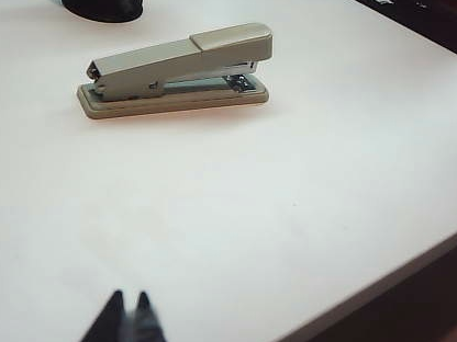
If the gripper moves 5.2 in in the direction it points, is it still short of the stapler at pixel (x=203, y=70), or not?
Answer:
yep
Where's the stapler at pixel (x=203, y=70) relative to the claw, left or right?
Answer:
right
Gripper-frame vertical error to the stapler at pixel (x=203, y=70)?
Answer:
down 3.1 in
